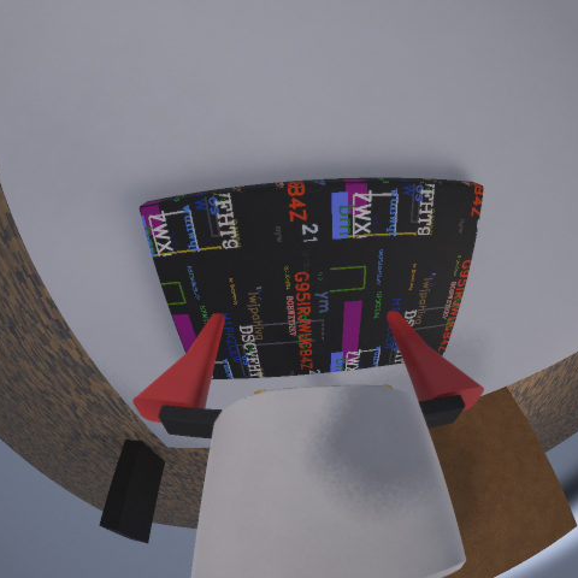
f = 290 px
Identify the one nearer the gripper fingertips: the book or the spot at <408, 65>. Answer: The book
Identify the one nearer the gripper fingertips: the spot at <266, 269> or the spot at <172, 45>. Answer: The spot at <266, 269>
